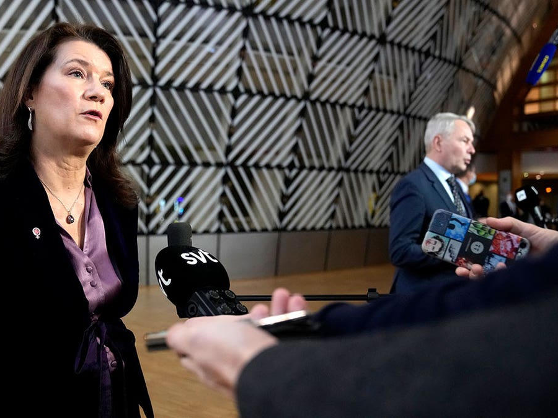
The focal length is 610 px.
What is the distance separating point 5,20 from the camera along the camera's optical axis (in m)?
9.91

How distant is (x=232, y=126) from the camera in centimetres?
1188

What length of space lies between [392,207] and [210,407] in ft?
6.83

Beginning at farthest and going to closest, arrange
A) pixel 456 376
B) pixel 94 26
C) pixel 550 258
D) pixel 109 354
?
1. pixel 94 26
2. pixel 109 354
3. pixel 550 258
4. pixel 456 376

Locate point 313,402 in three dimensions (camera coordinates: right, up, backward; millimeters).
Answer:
(27, -152, -485)

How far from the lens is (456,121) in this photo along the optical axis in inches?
153

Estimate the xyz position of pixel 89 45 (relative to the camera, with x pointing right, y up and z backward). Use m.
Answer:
(-0.64, 0.55, -2.06)

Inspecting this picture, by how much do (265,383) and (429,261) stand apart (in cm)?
299

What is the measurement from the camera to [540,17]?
2031 cm

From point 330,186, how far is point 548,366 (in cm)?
1328

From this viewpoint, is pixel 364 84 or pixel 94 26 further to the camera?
pixel 364 84

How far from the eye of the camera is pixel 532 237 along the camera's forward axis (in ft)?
6.81

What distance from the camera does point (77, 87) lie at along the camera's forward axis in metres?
1.97

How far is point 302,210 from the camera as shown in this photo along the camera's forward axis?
43.5ft

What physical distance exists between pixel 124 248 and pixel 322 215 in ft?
38.7

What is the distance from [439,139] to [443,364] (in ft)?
11.8

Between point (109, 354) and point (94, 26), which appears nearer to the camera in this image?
point (109, 354)

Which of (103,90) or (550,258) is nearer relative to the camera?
(550,258)

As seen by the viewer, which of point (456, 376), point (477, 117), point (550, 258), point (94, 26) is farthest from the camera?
point (477, 117)

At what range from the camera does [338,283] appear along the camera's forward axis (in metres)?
11.6

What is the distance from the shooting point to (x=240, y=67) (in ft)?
38.4

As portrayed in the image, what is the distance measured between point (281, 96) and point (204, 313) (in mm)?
11428

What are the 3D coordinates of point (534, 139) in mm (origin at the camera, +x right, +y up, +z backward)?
(9152, 2516, -22381)
